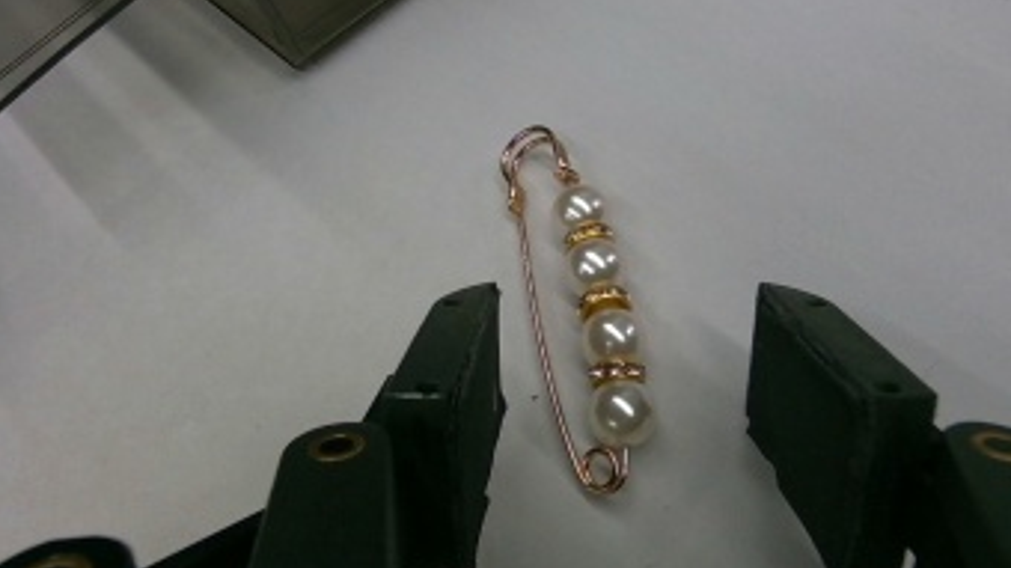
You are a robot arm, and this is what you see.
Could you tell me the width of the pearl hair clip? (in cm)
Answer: 2.0 cm
